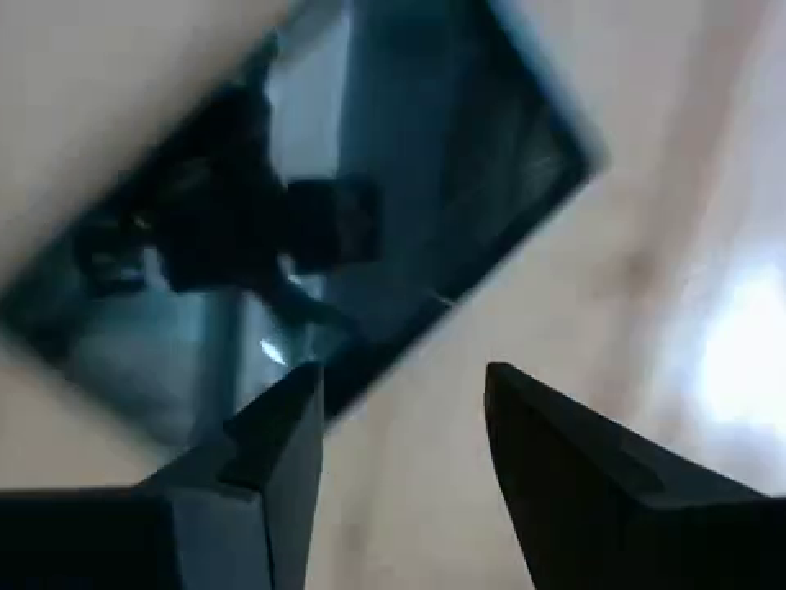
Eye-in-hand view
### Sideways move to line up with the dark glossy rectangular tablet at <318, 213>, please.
About 2.7 cm to the left, I think.

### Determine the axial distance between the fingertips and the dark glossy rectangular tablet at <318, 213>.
About 8.0 cm along the axis.

